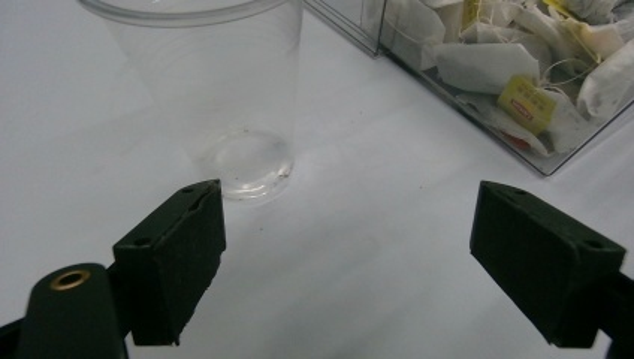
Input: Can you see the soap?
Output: Nope.
